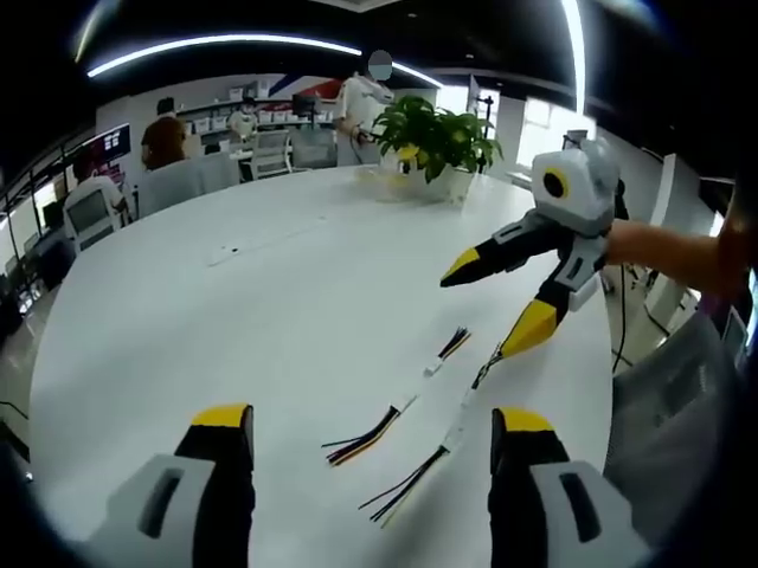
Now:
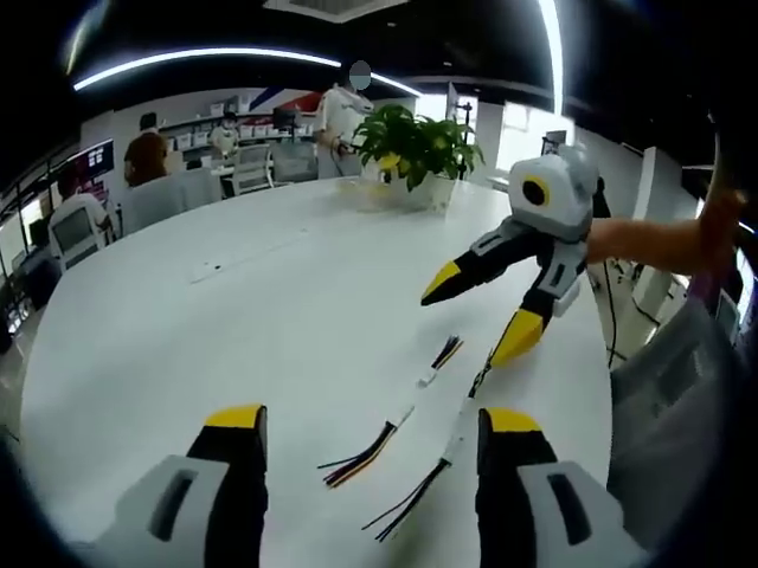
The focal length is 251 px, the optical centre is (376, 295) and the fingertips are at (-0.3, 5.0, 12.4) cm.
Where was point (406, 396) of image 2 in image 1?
[412, 384]
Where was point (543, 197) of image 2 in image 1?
[562, 189]
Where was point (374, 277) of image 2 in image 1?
[389, 267]
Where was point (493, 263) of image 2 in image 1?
[513, 253]
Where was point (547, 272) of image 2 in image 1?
[565, 265]
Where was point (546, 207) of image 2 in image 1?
[565, 200]
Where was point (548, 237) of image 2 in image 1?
[569, 231]
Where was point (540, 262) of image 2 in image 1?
[560, 255]
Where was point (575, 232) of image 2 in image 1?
[594, 227]
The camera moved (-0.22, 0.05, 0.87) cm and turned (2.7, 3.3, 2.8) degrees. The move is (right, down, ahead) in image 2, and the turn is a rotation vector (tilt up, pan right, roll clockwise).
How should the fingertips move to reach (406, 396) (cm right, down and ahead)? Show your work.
In image 1: (412, 384)
Lens distortion: small
Without the rotation = (412, 384) rotated by (-2.7, -3.3, -2.8) degrees = (402, 395)
Parallax in x = 402 - 406 = -4 px, too small to triangulate
Estimated depth: about 20.2 cm
Right of the camera: about 2.6 cm
Down from the camera: about 8.8 cm
From the fingertips = (right, down, depth) - fingertips = (2.6, 8.8, 20.2) - (-0.3, 5.0, 12.4) = (2.9, 3.8, 7.8) cm
Between the fingers? no
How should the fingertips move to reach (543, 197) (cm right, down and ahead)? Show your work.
In image 1: (562, 189)
Lens distortion: too large to triangulate
Estimated depth: about 15.6 cm
Right of the camera: about 13.3 cm
Down from the camera: about -7.8 cm
From the fingertips = (right, down, depth) - fingertips = (13.3, -7.8, 15.6) - (-0.3, 5.0, 12.4) = (13.6, -12.8, 3.2) cm
Between the fingers? no
